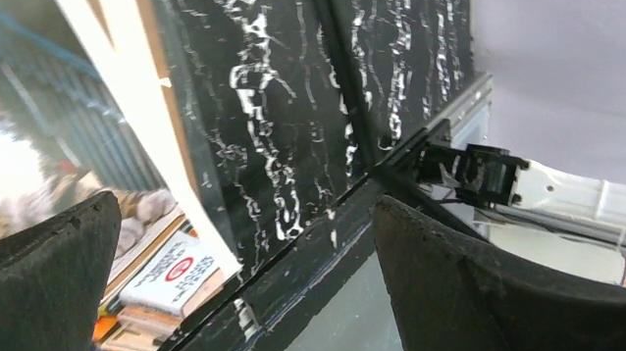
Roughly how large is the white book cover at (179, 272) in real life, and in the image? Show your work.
Physical size ≈ 6.8 cm
Endpoints: (149, 306), (204, 246)
Size in the image = √((204 − 149)² + (306 − 246)²) = 81 px
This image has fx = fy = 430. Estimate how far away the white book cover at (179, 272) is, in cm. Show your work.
Depth = focal length × physical size ÷ size in the image = 430 × 6.8 ÷ 81 = 36.1 cm
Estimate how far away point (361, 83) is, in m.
0.53
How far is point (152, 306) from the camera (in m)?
0.36
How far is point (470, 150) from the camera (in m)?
0.60
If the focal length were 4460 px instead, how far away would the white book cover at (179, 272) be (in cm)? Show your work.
Depth = focal length × physical size ÷ size in the image = 4460 × 6.8 ÷ 81 = 374.4 cm
